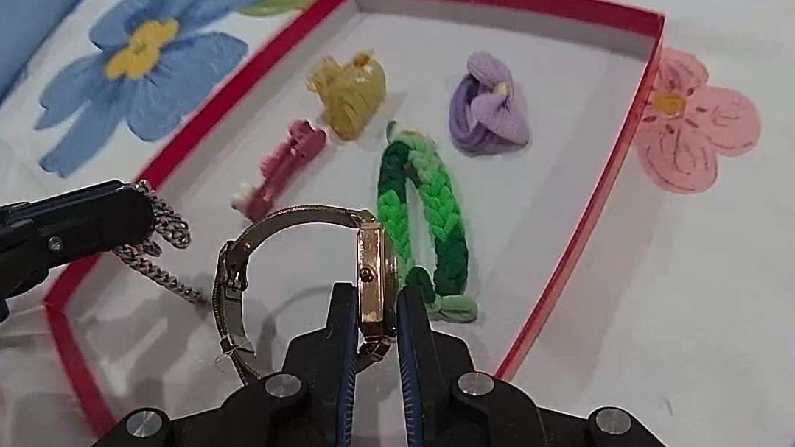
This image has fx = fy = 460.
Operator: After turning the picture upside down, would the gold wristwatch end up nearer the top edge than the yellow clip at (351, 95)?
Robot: Yes
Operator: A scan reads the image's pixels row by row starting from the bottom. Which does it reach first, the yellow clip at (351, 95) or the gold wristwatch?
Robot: The gold wristwatch
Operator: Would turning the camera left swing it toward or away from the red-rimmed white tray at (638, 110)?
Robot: Away from
